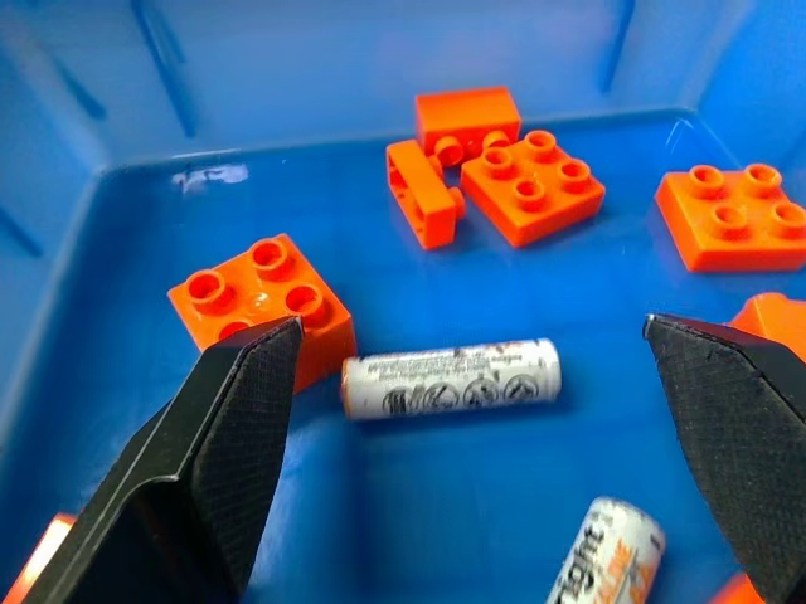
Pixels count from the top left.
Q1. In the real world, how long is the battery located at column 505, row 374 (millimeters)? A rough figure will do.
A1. 49 millimetres

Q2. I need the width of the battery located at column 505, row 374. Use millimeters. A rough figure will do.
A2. 14 millimetres

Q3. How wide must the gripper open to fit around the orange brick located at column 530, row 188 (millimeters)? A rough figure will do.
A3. 35 millimetres

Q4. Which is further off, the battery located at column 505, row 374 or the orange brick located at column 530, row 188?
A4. The orange brick

